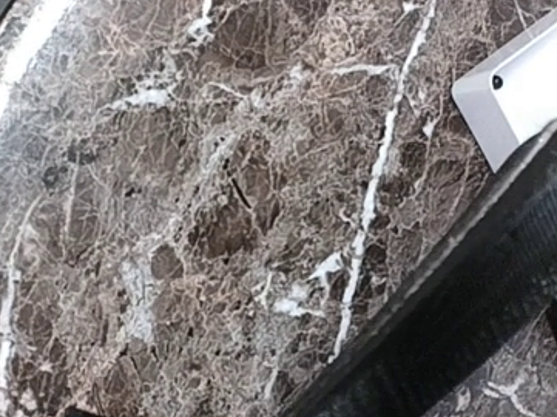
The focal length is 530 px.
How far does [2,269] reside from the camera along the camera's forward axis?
222 millimetres

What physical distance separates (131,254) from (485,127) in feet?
0.66

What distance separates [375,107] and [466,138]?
0.205 ft

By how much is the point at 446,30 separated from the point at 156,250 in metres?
0.20

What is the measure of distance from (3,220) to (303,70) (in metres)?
0.16

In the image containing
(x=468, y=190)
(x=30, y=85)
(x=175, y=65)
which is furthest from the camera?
(x=468, y=190)

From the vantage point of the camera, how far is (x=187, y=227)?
0.815 ft

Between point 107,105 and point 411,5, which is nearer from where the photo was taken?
point 107,105

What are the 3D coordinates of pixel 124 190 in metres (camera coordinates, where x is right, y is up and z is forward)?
(-0.071, 0.009, 0.239)

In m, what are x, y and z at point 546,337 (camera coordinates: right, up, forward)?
(0.184, -0.086, 0.323)

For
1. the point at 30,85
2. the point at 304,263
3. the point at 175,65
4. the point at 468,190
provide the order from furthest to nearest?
the point at 468,190 > the point at 304,263 > the point at 175,65 > the point at 30,85

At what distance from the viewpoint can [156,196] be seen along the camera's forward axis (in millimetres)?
243

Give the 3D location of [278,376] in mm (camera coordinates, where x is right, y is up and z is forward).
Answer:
(0, -86, 264)

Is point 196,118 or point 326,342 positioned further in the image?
point 326,342

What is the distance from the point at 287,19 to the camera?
26.0cm

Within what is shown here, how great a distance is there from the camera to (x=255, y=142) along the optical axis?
257mm

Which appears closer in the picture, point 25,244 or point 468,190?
point 25,244

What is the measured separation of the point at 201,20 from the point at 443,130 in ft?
0.48

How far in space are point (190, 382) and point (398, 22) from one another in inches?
8.73

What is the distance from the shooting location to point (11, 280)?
223 millimetres

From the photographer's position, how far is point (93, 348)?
235 millimetres

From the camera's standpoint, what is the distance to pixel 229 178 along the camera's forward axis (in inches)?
9.99

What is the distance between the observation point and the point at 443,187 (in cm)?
29.1
